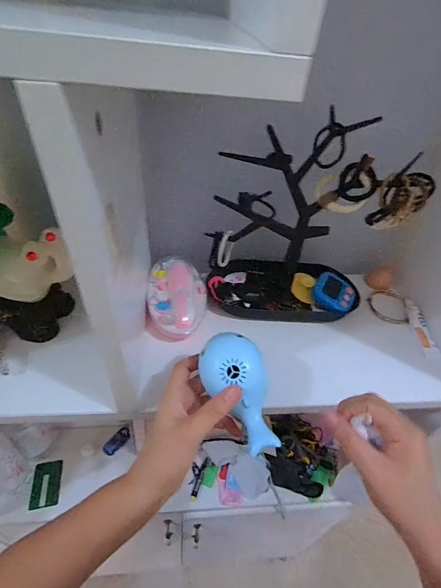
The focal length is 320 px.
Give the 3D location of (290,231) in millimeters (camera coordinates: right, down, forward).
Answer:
(92, -83, 426)

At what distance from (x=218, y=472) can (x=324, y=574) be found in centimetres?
89.3

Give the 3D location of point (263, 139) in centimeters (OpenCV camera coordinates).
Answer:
(4.7, -16.8, 35.0)

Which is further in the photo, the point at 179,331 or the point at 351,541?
the point at 351,541

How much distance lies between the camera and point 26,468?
63.7cm

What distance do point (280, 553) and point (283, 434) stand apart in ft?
2.813

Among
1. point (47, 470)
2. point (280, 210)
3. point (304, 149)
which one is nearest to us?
point (304, 149)

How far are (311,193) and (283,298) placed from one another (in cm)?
16.7

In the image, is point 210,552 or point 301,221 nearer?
point 301,221

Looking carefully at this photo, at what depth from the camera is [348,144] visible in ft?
1.178

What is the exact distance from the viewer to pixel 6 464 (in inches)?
23.33

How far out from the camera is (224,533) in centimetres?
121.3

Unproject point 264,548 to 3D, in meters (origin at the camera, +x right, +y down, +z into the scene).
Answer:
(0.168, 0.968, 1.229)

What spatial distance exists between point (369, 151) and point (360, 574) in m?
1.419

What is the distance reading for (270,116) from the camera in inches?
13.09

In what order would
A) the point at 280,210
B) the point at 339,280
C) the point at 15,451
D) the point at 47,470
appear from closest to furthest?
the point at 280,210 < the point at 339,280 < the point at 15,451 < the point at 47,470

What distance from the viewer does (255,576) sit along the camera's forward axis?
1.194 meters

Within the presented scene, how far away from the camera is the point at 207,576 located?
1.156m

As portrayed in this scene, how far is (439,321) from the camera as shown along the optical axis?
461mm

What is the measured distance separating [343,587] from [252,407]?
4.305 feet

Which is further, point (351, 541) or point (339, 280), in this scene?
point (351, 541)

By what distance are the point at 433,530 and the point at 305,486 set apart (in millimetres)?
482

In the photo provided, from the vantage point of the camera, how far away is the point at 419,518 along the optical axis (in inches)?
9.96
